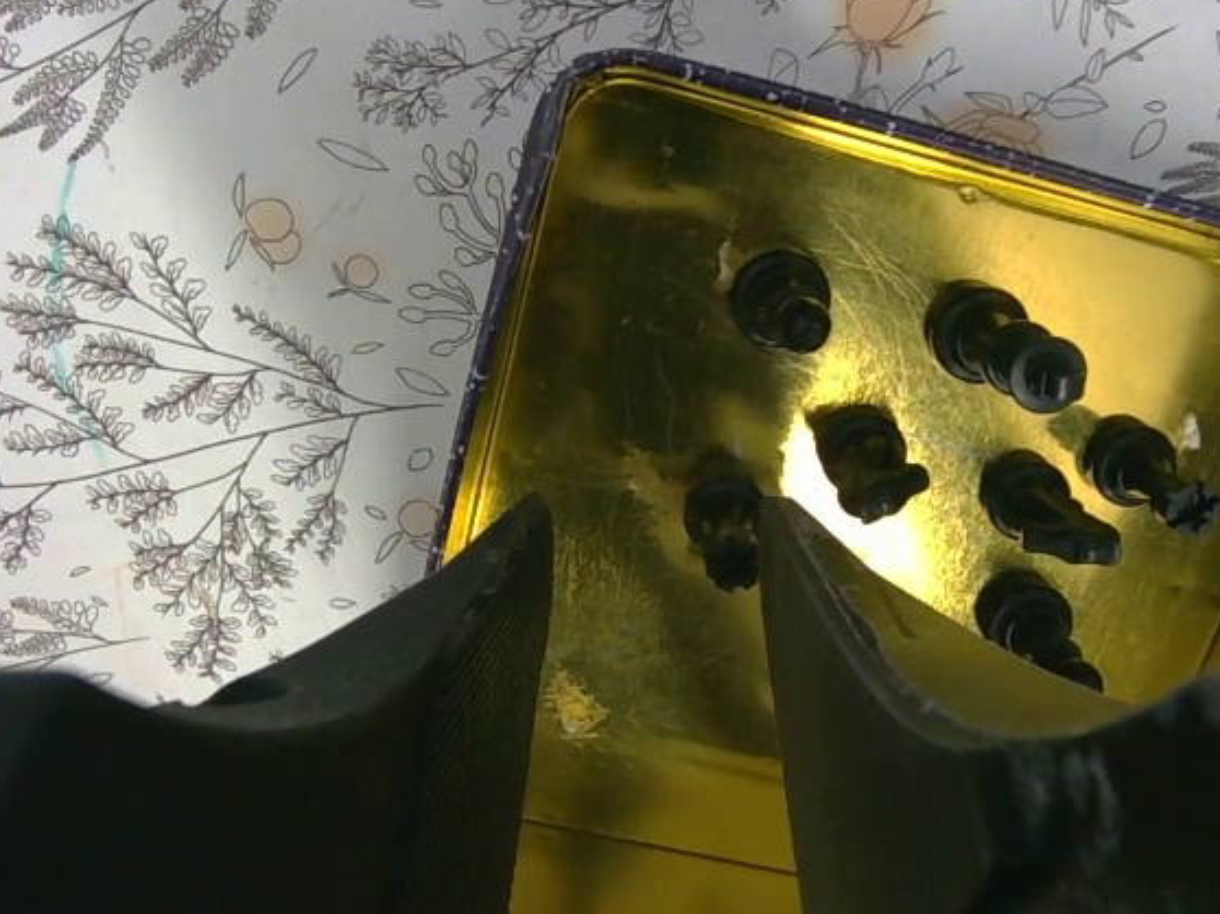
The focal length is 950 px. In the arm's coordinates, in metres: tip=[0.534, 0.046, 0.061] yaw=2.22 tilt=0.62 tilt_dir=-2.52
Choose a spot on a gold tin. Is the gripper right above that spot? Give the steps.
Gold tin: at (646, 302)
Where the gripper would land: (656, 427)
Error right in the picture ≈ -0.003 m
Error up in the picture ≈ 0.026 m
Picture right, in the arm's axes = (cos(yaw), sin(yaw)) = (cos(2.22), sin(2.22)) = (-0.605, 0.797)
Picture up, in the arm's axes = (-sin(yaw), cos(yaw)) = (-0.797, -0.605)
Move = error right × picture right + error up × picture up = -0.003 × (-0.605, 0.797) + 0.026 × (-0.797, -0.605) = (-0.019, -0.018) m
Goal = tip + move = (0.534, 0.046) + (-0.019, -0.018) = (0.515, 0.028) m
Distance to move = √((-0.019)² + (-0.018)²) = 0.026 m
Lined up (within 0.02 m)? 0.026 ≥ 0.02, so no
